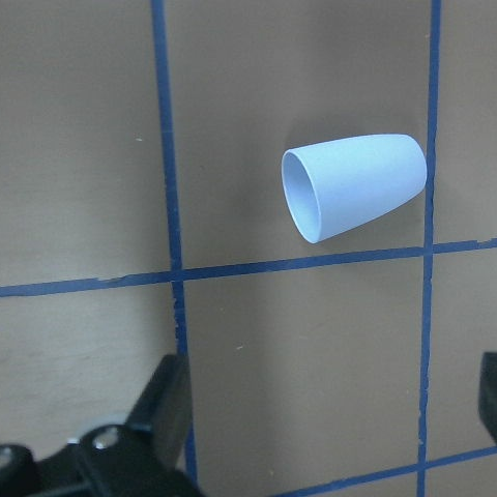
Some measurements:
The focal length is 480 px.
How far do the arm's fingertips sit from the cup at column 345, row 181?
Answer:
226 mm
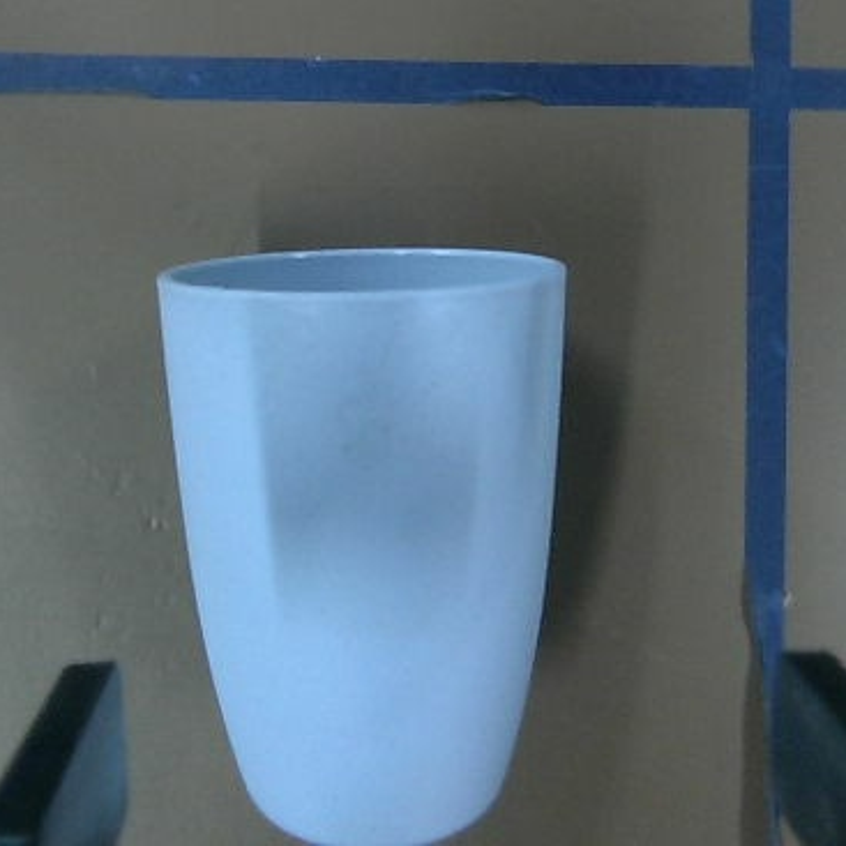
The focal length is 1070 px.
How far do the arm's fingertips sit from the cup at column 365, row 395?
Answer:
47 mm
